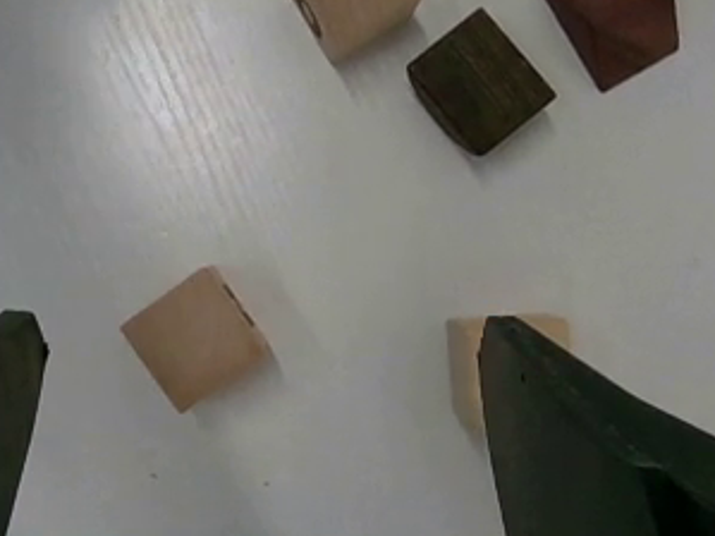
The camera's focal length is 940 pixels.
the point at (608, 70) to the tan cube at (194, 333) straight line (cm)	15.1
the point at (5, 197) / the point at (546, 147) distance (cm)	17.0
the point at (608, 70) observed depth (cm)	29.5
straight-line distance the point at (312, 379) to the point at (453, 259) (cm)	5.8
